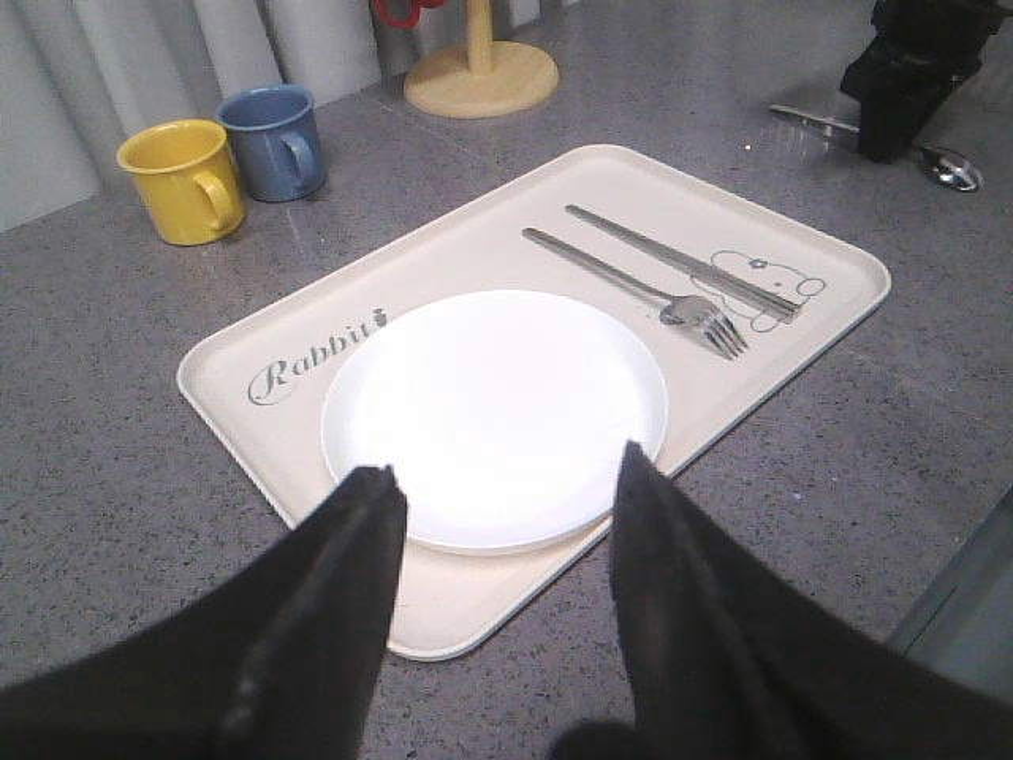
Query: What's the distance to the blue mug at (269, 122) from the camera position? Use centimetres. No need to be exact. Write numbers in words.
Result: Sixty-two centimetres.
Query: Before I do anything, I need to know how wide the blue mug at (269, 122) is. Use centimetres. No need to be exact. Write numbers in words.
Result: Six centimetres.
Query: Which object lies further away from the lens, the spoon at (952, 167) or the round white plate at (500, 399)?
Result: The spoon.
